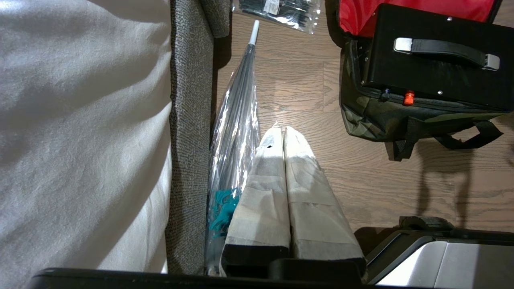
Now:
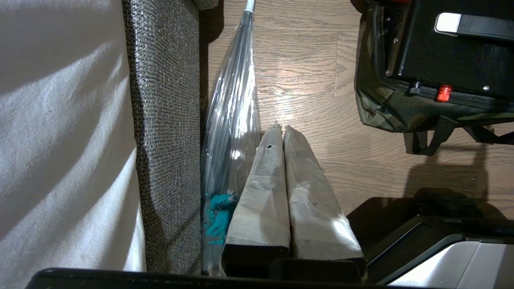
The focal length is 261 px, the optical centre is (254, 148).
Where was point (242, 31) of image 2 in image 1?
[246, 58]
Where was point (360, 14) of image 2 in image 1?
[339, 48]
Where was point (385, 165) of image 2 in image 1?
[371, 170]
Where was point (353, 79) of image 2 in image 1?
[338, 98]
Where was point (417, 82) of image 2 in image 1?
[387, 89]
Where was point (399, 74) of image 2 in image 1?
[371, 81]
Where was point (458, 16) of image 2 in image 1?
[410, 39]
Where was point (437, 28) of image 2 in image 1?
[396, 48]
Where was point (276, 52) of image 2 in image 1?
[274, 76]
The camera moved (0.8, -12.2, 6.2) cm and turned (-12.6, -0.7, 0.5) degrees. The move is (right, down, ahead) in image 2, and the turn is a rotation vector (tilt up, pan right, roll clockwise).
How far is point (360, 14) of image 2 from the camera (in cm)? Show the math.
Same point in image 1: (339, 48)
Lens distortion: small
With the camera's turn undone = (339, 48) rotated by (12.6, 0.7, -0.5) degrees = (352, -27)
Shift in y = -27 − 14 = -41 px
Pixels from centre = -27 − 148 = -175 px
Depth = (focal length × move down − pixels from centre × move ahead) / shift = (261 × (-12.2) − (-175) × 6.2) / (-41) = (-3184.2 − (-1085)) / (-41) = -2099.2 / (-41) = 51.2 cm
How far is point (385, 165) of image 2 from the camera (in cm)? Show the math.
Same point in image 1: (371, 170)
Lens distortion: small
With the camera's turn undone = (371, 170) rotated by (12.6, 0.7, -0.5) degrees = (376, 111)
Shift in y = 111 − 165 = -54 px
Pixels from centre = 111 − 148 = -37 px
Depth = (focal length × move down − pixels from centre × move ahead) / shift = (261 × (-12.2) − (-37) × 6.2) / (-54) = (-3184.2 − (-229.4)) / (-54) = -2954.8 / (-54) = 54.7 cm
